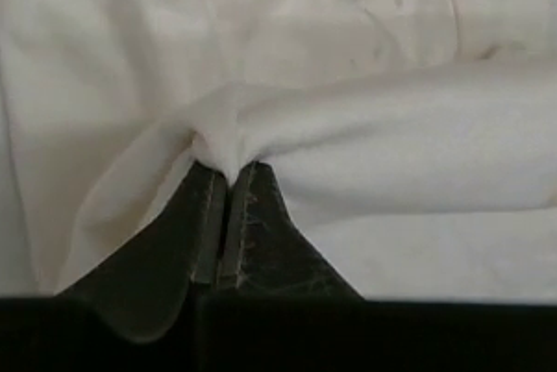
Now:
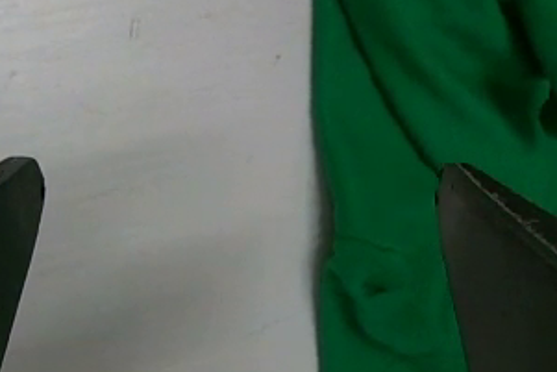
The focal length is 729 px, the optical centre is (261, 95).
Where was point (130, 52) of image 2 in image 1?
out of view
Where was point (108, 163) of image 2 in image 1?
out of view
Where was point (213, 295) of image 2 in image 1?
out of view
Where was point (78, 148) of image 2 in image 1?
out of view
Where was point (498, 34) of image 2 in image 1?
out of view
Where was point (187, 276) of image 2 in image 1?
out of view
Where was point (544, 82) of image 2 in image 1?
out of view
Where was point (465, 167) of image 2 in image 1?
on the gripper
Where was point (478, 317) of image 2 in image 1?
on the gripper
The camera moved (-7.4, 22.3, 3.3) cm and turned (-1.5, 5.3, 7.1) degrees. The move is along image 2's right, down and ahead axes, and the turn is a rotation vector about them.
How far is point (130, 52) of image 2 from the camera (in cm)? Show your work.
Same point in image 1: out of view, so can't triangulate
Estimated depth ~ 22.0 cm
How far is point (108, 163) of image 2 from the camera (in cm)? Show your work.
Same point in image 1: out of view, so can't triangulate
Estimated depth ~ 21.8 cm
